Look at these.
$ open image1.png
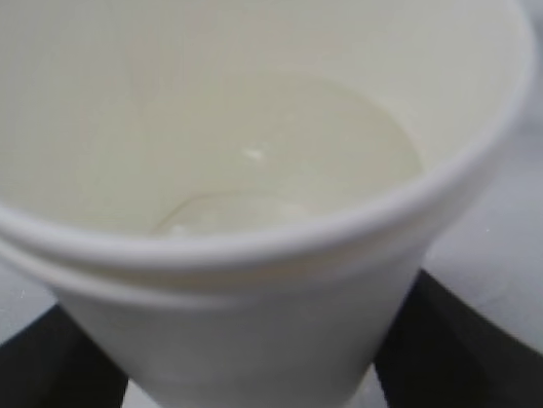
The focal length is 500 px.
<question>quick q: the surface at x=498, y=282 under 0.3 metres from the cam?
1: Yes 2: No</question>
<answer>1: Yes</answer>
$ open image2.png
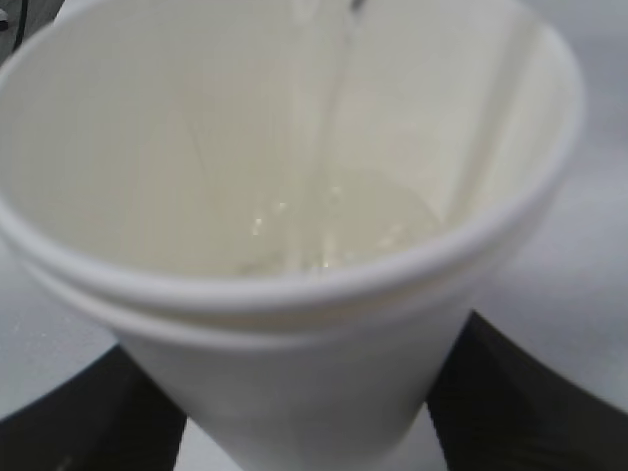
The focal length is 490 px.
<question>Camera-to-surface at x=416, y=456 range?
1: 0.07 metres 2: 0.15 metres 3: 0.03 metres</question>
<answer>2: 0.15 metres</answer>
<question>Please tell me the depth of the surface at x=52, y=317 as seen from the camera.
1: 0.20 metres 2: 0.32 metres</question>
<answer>1: 0.20 metres</answer>
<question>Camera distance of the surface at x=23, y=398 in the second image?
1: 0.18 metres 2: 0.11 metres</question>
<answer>1: 0.18 metres</answer>
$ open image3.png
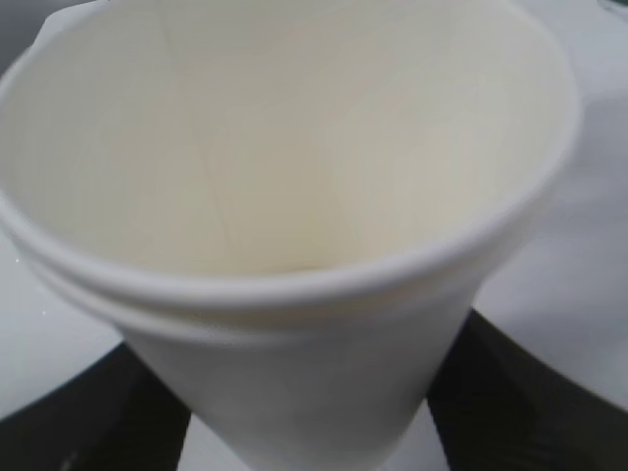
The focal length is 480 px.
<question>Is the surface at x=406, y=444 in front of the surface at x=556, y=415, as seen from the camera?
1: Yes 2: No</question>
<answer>2: No</answer>
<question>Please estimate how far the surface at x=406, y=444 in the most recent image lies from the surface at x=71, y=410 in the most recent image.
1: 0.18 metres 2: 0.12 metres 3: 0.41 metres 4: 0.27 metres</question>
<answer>2: 0.12 metres</answer>
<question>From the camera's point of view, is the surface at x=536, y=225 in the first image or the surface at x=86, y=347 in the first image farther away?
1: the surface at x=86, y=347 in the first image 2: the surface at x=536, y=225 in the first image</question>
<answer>2: the surface at x=536, y=225 in the first image</answer>
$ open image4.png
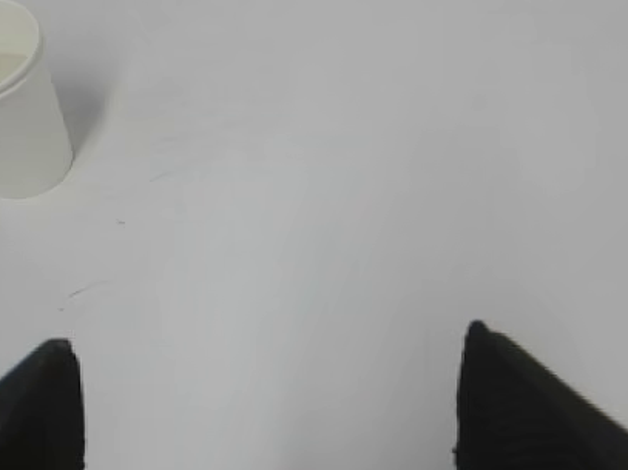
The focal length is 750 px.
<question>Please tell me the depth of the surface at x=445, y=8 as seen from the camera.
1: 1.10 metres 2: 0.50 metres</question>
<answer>2: 0.50 metres</answer>
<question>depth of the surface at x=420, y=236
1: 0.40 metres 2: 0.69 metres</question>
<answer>1: 0.40 metres</answer>
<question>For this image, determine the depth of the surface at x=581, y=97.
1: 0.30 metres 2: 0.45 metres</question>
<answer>2: 0.45 metres</answer>
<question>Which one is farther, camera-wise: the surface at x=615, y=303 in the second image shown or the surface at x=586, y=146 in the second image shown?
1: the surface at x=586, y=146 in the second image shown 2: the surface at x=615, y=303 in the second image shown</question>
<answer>1: the surface at x=586, y=146 in the second image shown</answer>
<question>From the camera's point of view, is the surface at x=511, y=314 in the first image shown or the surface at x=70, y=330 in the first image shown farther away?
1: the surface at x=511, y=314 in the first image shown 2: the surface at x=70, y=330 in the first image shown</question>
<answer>1: the surface at x=511, y=314 in the first image shown</answer>
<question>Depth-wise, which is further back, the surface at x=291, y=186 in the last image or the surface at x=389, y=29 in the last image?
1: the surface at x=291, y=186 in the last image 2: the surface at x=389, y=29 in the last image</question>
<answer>2: the surface at x=389, y=29 in the last image</answer>
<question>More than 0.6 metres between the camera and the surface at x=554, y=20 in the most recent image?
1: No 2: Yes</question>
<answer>1: No</answer>
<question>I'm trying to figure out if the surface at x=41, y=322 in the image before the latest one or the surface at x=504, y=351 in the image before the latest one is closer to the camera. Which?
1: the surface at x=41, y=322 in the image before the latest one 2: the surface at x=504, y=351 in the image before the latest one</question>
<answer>2: the surface at x=504, y=351 in the image before the latest one</answer>
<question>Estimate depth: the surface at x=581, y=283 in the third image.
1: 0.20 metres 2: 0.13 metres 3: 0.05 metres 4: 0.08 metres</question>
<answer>1: 0.20 metres</answer>
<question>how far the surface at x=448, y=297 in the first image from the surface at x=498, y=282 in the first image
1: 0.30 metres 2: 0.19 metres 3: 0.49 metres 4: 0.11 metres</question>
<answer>4: 0.11 metres</answer>
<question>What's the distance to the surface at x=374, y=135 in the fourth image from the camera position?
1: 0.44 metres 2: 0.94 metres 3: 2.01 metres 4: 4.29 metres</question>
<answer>1: 0.44 metres</answer>
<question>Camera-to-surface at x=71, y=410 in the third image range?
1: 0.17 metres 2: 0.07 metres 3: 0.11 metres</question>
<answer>2: 0.07 metres</answer>
